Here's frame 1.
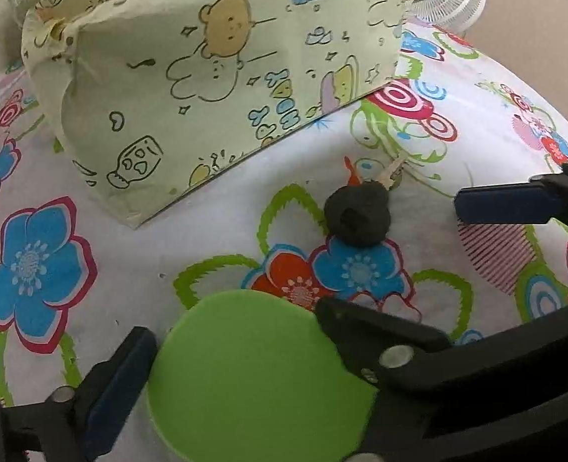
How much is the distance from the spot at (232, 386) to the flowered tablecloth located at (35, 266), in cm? 12.3 cm
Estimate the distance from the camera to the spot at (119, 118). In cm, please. 8.5 cm
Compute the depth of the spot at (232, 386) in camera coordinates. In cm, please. 9.6 cm
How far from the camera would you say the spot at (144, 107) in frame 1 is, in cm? 9.0 cm
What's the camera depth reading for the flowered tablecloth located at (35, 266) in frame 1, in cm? 12.3 cm
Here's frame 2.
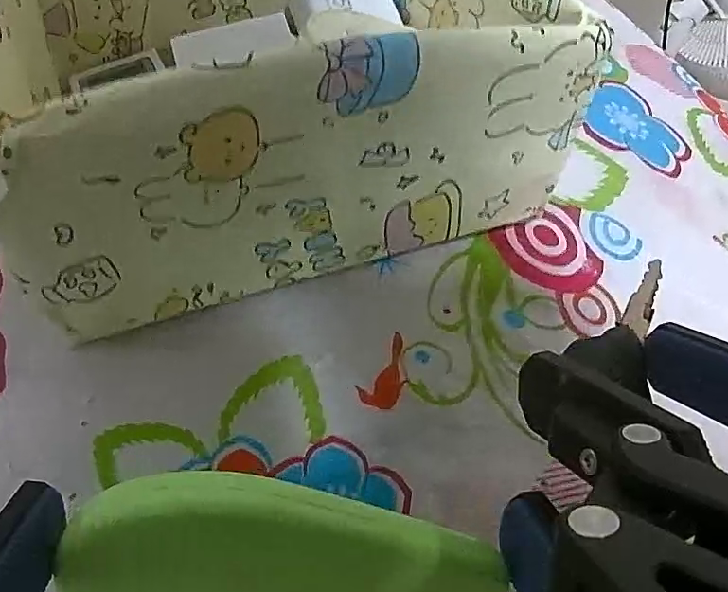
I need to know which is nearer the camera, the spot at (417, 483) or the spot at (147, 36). The spot at (417, 483)
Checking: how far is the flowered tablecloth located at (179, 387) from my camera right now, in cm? 18.2 cm
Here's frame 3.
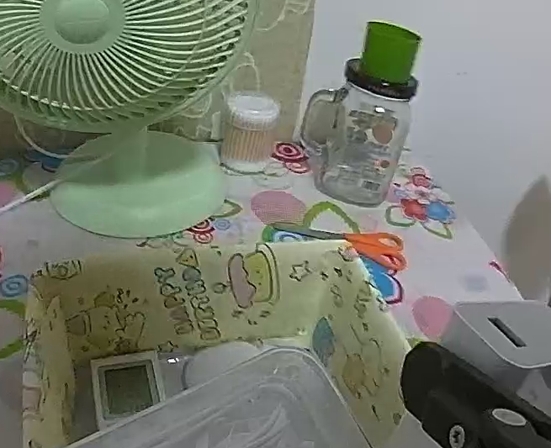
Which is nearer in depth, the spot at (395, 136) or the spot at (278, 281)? The spot at (278, 281)
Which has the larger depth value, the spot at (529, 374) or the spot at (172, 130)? The spot at (172, 130)
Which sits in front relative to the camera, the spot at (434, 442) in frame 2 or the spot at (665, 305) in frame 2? The spot at (434, 442) in frame 2
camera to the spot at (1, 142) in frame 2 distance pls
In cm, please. 10.3 cm
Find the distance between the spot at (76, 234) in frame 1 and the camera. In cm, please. 13.3 cm
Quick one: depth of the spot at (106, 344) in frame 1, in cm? 10.8 cm
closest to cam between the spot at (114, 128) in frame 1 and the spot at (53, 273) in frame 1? The spot at (114, 128) in frame 1
